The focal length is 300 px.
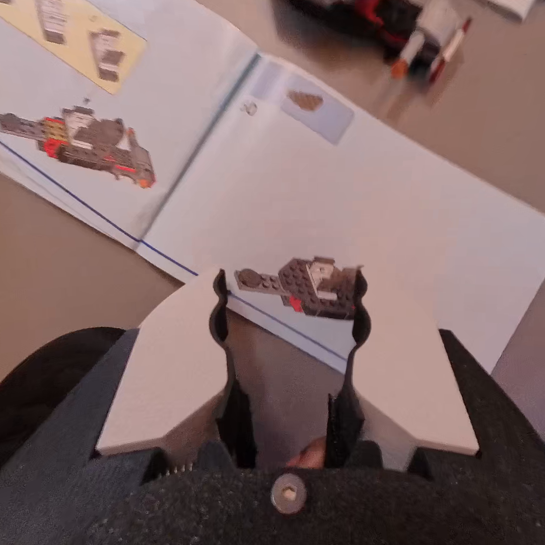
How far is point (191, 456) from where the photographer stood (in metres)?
0.067

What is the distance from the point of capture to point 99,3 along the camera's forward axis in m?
0.178

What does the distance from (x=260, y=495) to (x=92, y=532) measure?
26 millimetres

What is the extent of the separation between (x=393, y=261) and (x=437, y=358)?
0.083 m

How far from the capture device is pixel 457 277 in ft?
0.489

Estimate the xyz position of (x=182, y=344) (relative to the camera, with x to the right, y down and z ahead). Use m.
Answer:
(-0.025, 0.021, 0.086)

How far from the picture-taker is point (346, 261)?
0.155 m

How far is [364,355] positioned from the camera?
79mm

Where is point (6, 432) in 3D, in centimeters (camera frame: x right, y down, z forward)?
(-12.2, 7.5, 14.4)

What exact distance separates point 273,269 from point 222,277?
0.040 m

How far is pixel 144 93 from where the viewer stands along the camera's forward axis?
171mm

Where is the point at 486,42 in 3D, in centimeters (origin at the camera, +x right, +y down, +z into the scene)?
(11.5, -12.2, 15.7)

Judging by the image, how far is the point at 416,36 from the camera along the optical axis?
14.2cm

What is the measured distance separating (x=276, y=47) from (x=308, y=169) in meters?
0.070

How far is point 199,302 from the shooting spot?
0.103 metres

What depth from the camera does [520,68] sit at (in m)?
0.155

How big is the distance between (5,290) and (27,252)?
0.023m
